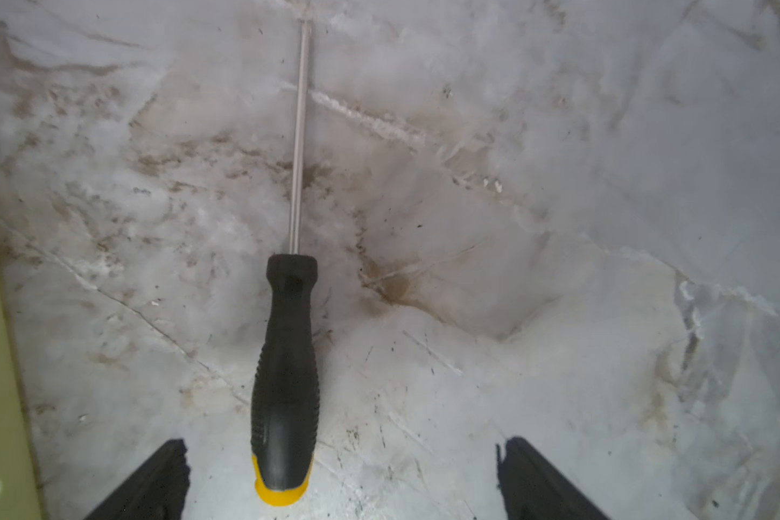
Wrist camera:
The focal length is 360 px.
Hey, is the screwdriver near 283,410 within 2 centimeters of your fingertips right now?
no
